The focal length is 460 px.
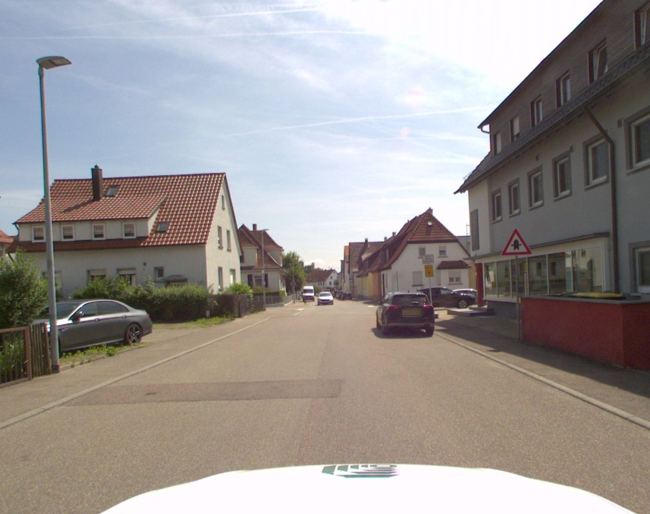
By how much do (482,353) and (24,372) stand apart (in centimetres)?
956

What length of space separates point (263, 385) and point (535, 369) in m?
4.92

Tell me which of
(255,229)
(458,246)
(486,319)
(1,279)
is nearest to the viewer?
(1,279)

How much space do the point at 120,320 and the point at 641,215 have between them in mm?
14587

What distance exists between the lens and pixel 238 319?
2601 cm

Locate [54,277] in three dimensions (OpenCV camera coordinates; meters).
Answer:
(-5.50, 0.43, 9.77)

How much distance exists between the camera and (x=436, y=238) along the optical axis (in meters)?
46.6

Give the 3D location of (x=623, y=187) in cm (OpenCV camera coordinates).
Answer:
(805, -182, 1206)

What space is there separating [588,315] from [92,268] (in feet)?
87.4

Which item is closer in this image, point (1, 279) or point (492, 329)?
point (1, 279)

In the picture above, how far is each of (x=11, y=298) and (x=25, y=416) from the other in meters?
4.61

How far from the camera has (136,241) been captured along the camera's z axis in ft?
90.4

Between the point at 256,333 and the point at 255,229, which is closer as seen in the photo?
the point at 256,333

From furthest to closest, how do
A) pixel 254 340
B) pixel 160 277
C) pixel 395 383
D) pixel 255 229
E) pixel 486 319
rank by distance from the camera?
pixel 255 229, pixel 160 277, pixel 486 319, pixel 254 340, pixel 395 383

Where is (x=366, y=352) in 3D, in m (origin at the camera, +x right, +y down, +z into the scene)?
(1.04, 2.36, 11.24)

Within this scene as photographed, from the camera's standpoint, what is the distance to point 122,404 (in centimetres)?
669

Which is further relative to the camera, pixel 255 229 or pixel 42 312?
pixel 255 229

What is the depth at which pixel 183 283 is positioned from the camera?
27.8 metres

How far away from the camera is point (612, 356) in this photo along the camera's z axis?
8127 mm

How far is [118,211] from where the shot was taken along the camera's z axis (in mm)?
28911

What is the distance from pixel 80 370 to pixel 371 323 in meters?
13.5

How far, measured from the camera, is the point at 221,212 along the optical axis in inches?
1247

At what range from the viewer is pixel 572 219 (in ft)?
47.9
